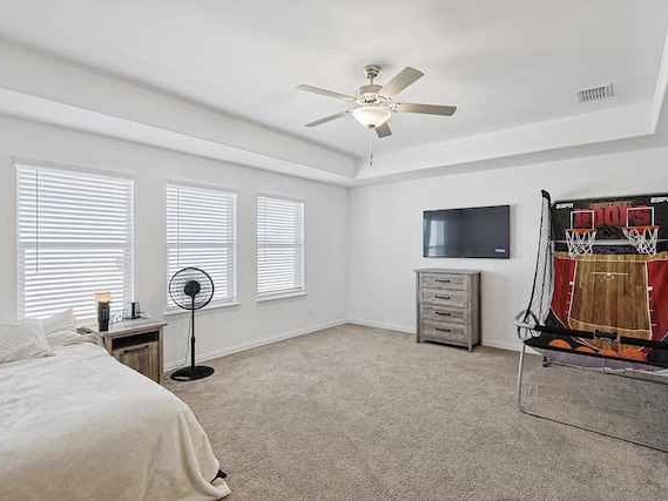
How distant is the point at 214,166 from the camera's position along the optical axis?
4.42m

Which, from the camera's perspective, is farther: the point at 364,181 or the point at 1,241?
the point at 364,181

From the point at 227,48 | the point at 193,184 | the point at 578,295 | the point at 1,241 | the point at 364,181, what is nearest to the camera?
the point at 227,48

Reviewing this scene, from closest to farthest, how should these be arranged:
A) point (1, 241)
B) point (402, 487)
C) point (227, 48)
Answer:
1. point (402, 487)
2. point (227, 48)
3. point (1, 241)

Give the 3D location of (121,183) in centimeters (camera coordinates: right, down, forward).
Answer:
(-207, -65, 370)

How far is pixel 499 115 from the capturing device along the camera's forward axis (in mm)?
3650

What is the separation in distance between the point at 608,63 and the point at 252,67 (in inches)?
101

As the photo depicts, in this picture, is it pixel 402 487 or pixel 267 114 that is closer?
pixel 402 487

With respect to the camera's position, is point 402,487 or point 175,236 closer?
point 402,487

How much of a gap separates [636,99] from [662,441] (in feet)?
9.07

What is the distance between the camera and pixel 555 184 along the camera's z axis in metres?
4.26

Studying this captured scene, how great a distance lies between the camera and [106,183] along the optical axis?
3590 mm

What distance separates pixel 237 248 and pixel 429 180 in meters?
2.84

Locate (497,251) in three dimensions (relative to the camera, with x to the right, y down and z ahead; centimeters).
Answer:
(209, 2, 468)

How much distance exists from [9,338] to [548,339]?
400 centimetres

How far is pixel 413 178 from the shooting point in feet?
17.7

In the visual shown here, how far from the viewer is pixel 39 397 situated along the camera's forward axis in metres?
1.93

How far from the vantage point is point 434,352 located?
14.7ft

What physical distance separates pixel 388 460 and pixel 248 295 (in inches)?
119

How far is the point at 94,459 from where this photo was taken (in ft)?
5.31

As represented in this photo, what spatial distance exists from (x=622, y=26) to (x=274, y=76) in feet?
7.56

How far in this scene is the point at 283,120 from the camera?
3.89m

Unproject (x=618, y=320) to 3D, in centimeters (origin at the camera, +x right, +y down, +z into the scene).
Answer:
(259, 64, 331)
